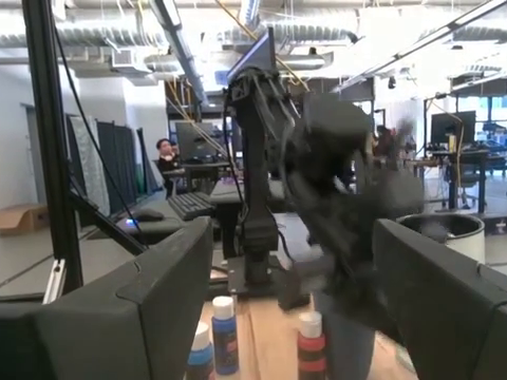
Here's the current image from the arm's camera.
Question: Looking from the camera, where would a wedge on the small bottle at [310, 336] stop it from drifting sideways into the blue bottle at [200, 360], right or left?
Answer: left

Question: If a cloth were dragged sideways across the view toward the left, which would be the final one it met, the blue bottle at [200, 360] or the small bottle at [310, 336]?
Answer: the blue bottle

